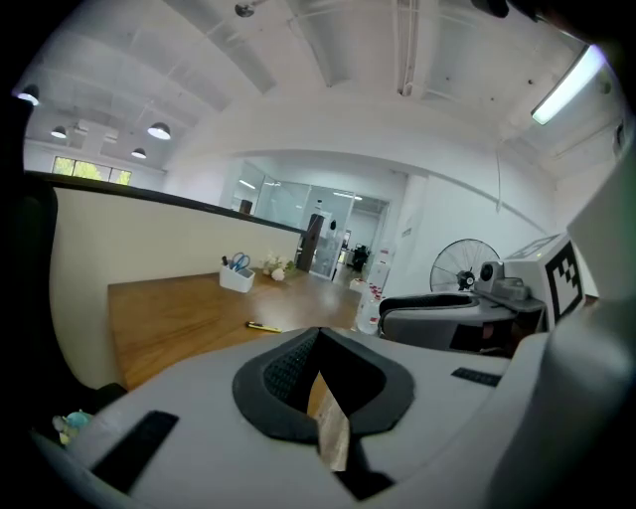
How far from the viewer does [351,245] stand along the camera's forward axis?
4.296 meters

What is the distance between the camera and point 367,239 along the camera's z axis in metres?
4.177

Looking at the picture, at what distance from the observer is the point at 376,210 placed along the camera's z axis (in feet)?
13.172

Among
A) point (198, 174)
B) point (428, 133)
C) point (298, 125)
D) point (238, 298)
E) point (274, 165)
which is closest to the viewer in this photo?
point (238, 298)

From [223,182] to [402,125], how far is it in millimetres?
3513

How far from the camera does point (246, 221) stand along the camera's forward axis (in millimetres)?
738

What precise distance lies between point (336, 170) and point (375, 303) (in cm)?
324.7

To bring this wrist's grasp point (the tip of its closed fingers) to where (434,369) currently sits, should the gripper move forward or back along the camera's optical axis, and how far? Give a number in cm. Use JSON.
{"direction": "back", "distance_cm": 6.8}

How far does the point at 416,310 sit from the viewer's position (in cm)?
10.3

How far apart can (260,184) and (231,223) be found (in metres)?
3.901

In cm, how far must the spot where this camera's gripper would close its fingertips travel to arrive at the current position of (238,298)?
47.5

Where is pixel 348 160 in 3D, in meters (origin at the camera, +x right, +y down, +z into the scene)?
(0.433, -1.399, 2.000)

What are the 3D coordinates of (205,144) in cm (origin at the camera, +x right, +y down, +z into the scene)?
(-280.6, -271.2, 266.9)

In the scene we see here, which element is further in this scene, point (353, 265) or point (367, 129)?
point (353, 265)

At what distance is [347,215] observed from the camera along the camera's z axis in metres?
3.764

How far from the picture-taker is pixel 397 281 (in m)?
1.942

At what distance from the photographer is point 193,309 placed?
0.330 meters

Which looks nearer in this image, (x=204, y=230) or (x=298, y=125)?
(x=204, y=230)

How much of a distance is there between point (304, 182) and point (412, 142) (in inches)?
112.49

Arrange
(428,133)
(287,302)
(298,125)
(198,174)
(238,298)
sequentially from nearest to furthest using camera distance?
(238,298), (287,302), (428,133), (298,125), (198,174)

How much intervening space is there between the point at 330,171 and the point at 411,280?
10.600 feet

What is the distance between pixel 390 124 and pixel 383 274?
245.9 centimetres

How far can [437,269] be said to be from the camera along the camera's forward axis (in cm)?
131.1

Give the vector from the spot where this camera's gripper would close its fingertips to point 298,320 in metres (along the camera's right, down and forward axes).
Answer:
(-0.076, 0.165, 0.358)

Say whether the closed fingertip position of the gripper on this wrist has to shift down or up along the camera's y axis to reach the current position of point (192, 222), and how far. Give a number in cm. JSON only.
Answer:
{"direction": "up", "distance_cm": 17.6}

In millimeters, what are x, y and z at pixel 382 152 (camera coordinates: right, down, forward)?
(823, -1337, 1662)

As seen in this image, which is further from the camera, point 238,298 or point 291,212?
point 291,212
